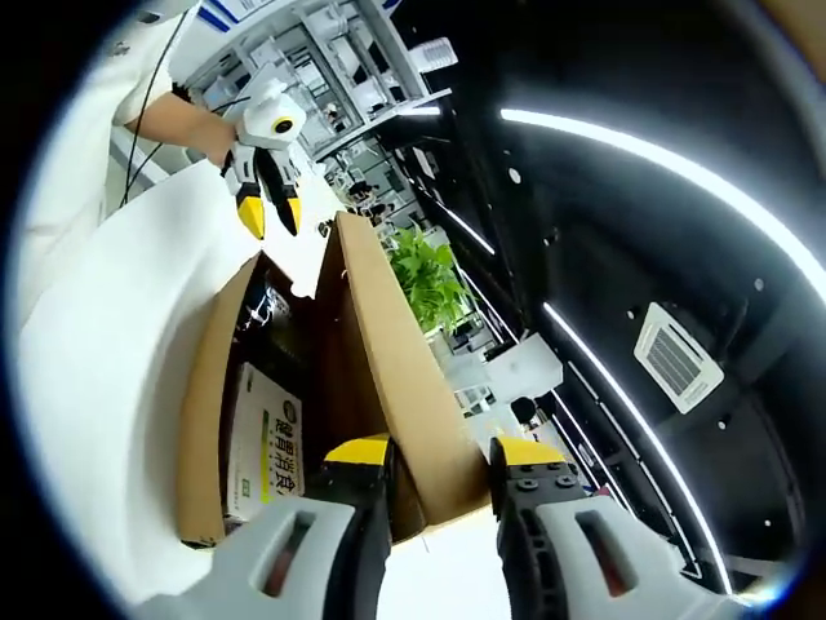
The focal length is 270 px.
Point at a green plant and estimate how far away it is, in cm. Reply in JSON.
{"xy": [422, 268], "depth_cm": 79.2}
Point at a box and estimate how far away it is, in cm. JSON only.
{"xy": [389, 354], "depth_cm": 13.7}
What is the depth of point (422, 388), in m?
0.129
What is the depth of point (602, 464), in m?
4.324
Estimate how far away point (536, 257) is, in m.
3.890
